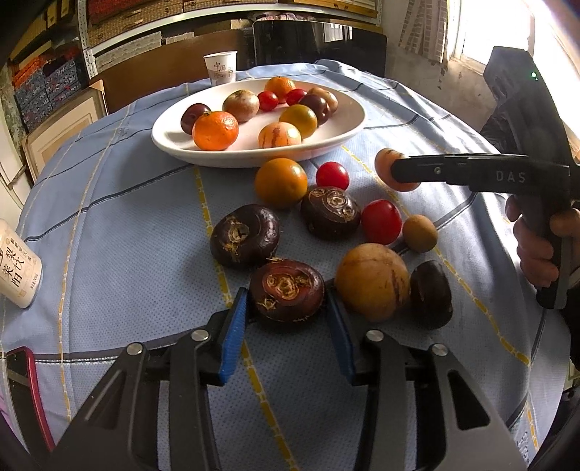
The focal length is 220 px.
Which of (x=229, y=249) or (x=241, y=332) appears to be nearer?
(x=241, y=332)

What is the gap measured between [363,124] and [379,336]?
195 millimetres

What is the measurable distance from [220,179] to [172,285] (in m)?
0.105

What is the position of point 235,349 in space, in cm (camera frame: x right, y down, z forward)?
(-2.1, 4.5, 8.1)

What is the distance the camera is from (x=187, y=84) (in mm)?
428

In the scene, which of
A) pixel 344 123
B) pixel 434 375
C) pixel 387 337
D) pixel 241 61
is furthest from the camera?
pixel 241 61

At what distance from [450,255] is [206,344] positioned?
18.1cm

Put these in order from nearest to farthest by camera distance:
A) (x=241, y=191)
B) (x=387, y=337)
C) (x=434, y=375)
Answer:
(x=434, y=375)
(x=387, y=337)
(x=241, y=191)

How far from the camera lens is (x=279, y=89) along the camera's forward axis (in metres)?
0.269

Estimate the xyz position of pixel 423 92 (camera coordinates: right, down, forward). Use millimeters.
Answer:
(962, -1036, 1097)

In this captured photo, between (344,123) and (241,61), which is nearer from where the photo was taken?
(344,123)

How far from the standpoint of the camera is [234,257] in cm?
12.9

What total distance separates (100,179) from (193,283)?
0.725 ft

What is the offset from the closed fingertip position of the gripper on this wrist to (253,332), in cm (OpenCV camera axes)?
(-1.9, 1.8, -1.3)

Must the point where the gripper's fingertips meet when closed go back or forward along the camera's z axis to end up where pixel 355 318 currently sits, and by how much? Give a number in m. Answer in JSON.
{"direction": "back", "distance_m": 0.043}

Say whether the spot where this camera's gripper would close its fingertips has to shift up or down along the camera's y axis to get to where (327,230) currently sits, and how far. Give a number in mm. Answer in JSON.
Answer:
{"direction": "up", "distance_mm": 41}

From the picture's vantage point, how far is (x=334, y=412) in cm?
8.7

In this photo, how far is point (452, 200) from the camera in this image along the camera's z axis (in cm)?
18.8

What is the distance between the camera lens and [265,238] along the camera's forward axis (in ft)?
0.441

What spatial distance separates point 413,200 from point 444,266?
73 millimetres

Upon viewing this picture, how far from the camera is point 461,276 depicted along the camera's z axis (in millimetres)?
134

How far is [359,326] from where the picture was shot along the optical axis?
0.082 metres

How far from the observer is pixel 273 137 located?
0.170 metres

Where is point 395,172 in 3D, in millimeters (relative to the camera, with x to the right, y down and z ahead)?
(84, -52, 152)

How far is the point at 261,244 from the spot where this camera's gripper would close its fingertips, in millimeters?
35

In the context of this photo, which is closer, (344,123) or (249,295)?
(249,295)

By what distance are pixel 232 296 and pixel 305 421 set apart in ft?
0.279
